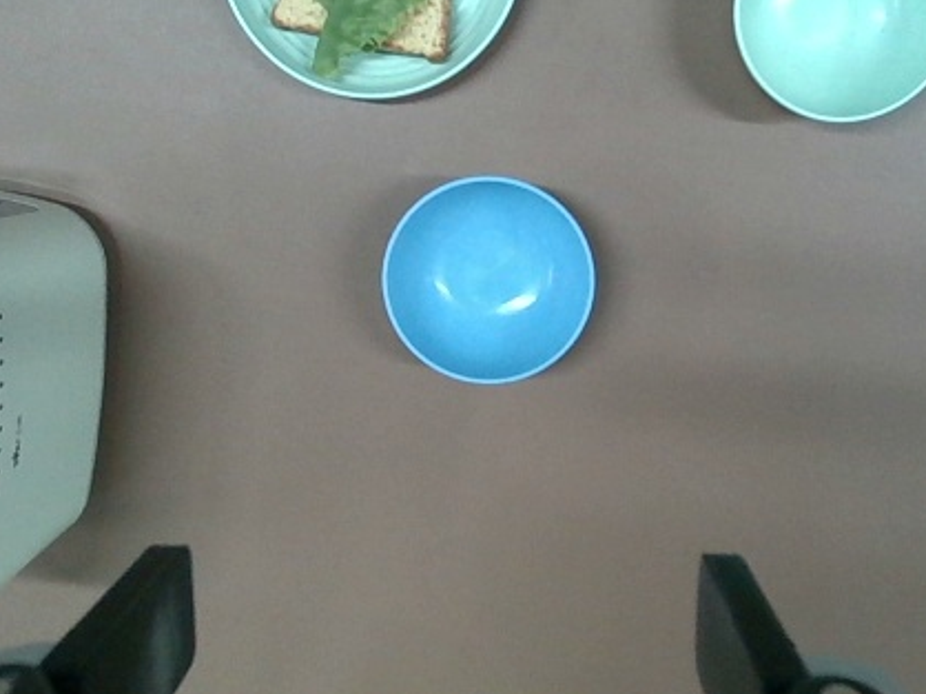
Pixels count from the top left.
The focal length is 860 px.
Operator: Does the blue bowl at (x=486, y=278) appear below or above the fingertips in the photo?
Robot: above
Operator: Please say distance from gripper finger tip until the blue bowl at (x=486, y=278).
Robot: 0.438m
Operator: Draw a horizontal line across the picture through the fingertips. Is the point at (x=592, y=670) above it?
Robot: no
